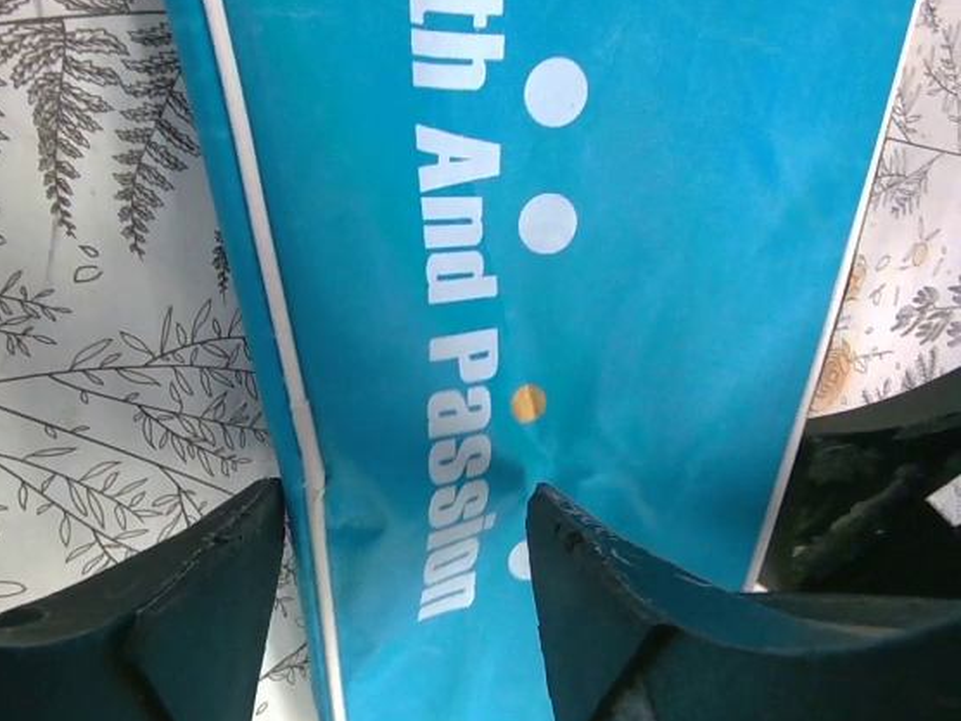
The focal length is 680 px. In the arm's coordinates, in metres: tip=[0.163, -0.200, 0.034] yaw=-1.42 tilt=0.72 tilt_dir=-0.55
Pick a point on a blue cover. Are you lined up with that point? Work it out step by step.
Blue cover: at (564, 223)
Spot straight below the gripper: (401, 498)
Gap right in the image ≈ 0.029 m
Gap up in the image ≈ 0.058 m
Image right, in the arm's axes = (cos(yaw), sin(yaw)) = (cos(-1.42), sin(-1.42)) = (0.150, -0.989)
Image up, in the arm's axes = (-sin(yaw), cos(yaw)) = (0.989, 0.150)
Move = gap right · image right + gap up · image up = 0.029 · (0.150, -0.989) + 0.058 · (0.989, 0.150) = (0.062, -0.020) m
New position = tip + move = (0.163, -0.200) + (0.062, -0.020) = (0.225, -0.220) m
Distance to move = √(0.062² + (-0.020)²) = 0.065 m
Lined up (within 0.02 m)? 0.065 ≥ 0.02, so no
